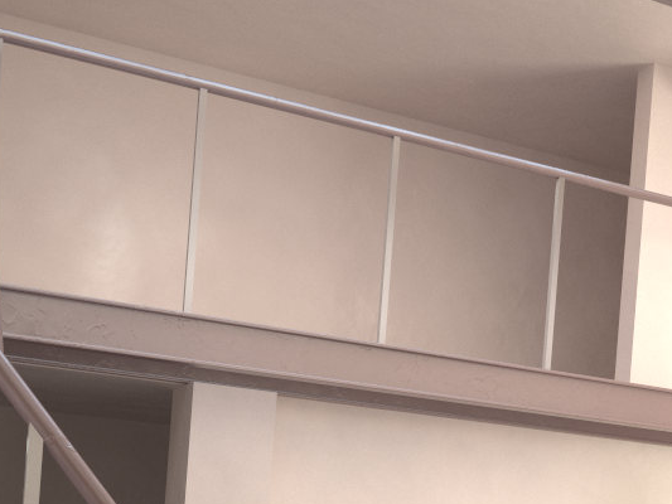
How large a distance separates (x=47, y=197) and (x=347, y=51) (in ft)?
6.55

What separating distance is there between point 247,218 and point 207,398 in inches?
99.6

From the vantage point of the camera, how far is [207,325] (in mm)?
4965

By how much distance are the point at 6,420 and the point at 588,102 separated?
4254 millimetres

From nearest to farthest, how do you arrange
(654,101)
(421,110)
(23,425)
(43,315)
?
1. (43,315)
2. (654,101)
3. (23,425)
4. (421,110)

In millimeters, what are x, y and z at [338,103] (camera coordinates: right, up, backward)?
(35, 946, -8188)

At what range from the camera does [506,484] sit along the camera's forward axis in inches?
239

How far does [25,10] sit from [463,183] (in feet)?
9.67

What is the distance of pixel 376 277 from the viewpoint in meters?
8.04

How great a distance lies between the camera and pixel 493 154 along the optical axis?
5590mm

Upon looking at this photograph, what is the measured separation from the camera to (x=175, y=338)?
4.91 meters

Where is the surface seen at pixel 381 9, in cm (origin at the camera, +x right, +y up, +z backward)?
(27, 128, -684)

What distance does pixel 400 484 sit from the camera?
19.3 feet

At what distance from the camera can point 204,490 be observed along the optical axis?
5338mm

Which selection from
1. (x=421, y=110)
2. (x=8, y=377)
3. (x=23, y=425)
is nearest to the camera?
(x=8, y=377)

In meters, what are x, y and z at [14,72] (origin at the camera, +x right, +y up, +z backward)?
(-1.86, 0.98, -7.50)

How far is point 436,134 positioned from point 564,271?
1341 millimetres

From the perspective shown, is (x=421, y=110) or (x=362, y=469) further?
(x=421, y=110)

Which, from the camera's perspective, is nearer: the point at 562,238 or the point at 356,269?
the point at 356,269

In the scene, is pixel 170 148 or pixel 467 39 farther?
pixel 170 148

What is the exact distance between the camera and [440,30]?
6998mm

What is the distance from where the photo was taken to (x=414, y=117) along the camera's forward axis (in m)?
8.34

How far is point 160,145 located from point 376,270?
1.57 meters
